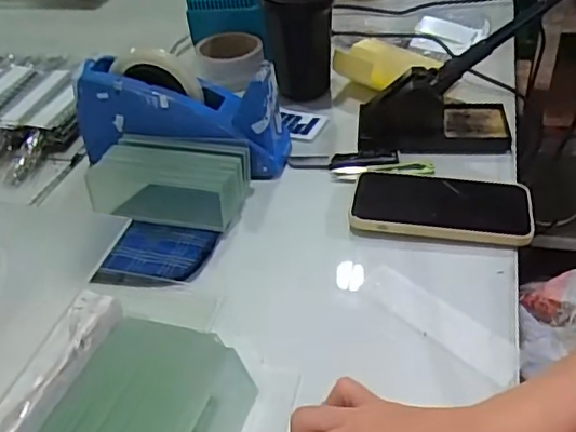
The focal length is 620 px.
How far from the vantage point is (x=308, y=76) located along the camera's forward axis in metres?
0.76

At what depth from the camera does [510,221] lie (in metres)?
0.59

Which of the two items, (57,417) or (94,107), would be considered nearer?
(57,417)

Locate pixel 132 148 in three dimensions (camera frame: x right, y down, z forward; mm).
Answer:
(-155, -67, 620)

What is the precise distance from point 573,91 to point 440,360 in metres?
1.05

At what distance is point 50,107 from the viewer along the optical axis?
70.2 cm

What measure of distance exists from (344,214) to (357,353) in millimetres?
170

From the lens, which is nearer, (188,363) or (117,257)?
(188,363)

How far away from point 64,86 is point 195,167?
223 mm

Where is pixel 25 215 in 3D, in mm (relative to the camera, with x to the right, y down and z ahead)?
(-209, 0, 496)

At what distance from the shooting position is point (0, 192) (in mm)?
662

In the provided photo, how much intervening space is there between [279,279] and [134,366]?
16.2cm

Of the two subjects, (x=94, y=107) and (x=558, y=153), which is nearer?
(x=94, y=107)

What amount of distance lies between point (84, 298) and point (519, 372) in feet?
1.02

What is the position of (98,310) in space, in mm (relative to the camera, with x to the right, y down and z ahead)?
(-131, 65, 432)

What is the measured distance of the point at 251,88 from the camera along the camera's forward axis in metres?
0.60

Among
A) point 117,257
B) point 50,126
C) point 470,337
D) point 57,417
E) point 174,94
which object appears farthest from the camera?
point 50,126

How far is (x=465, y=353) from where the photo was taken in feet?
1.50

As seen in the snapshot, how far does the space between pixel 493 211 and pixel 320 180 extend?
17.5cm

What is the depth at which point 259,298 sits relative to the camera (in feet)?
1.69

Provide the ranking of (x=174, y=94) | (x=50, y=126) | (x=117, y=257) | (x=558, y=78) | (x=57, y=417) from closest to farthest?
1. (x=57, y=417)
2. (x=117, y=257)
3. (x=174, y=94)
4. (x=50, y=126)
5. (x=558, y=78)

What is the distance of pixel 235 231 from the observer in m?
0.59

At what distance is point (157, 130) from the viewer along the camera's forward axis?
630 millimetres
